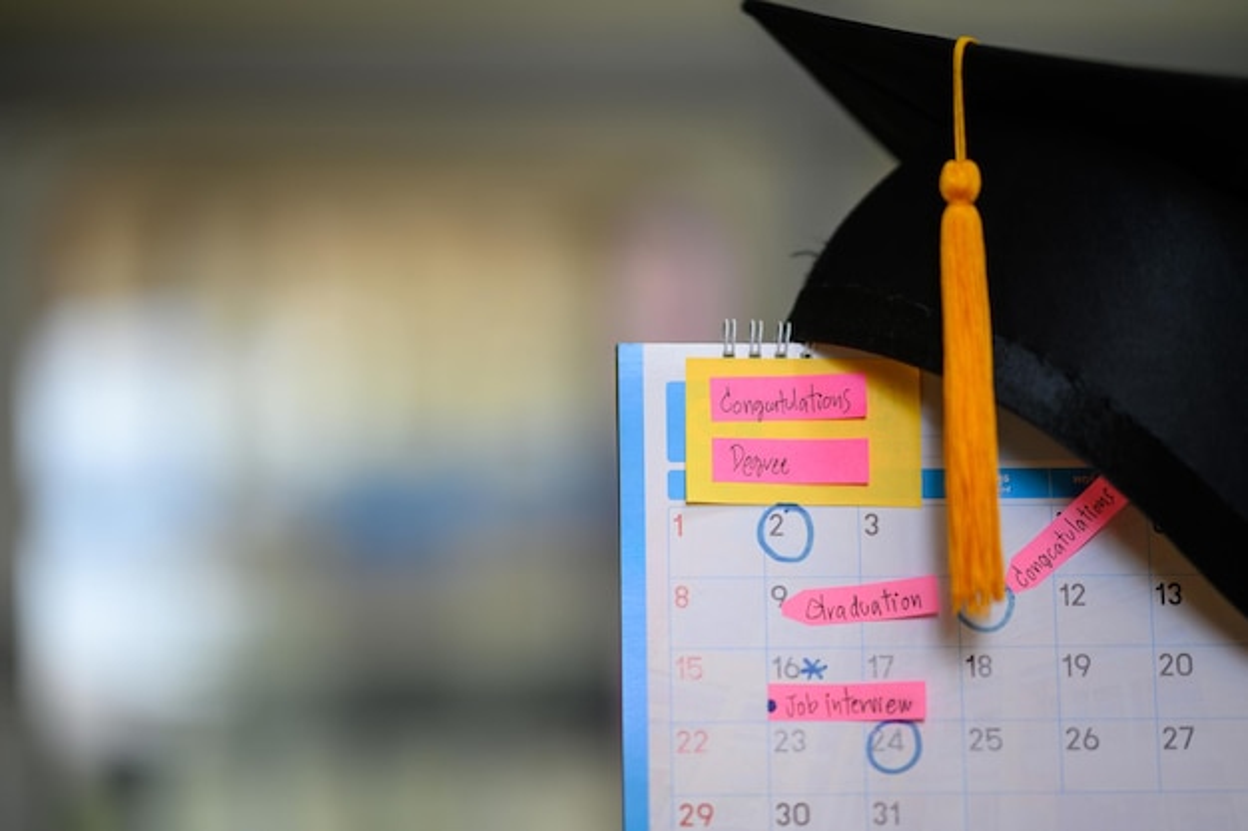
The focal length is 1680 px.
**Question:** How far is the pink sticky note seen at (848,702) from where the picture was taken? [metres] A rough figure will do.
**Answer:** about 0.55 m

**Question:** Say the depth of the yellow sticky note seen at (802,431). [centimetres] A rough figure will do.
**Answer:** about 55 cm

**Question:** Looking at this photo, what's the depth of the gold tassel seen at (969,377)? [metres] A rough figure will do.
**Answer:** about 0.50 m

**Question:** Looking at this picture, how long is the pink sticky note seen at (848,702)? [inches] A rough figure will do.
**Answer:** about 2 in

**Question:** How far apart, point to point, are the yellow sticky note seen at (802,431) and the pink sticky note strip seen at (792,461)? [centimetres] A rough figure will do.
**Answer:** about 1 cm

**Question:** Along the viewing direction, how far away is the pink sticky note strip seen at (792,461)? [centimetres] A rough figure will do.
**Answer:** about 55 cm

